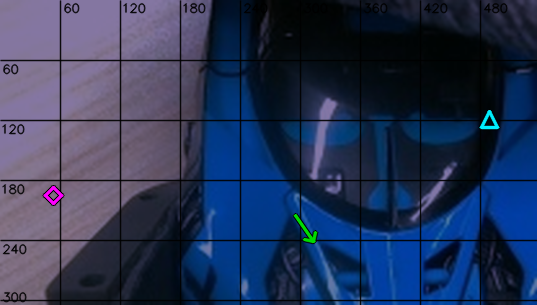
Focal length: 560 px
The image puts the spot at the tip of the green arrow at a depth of seven centimetres.
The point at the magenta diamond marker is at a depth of twelve centimetres.
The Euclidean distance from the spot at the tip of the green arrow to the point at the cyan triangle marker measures three centimetres.
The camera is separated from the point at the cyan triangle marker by eight centimetres.
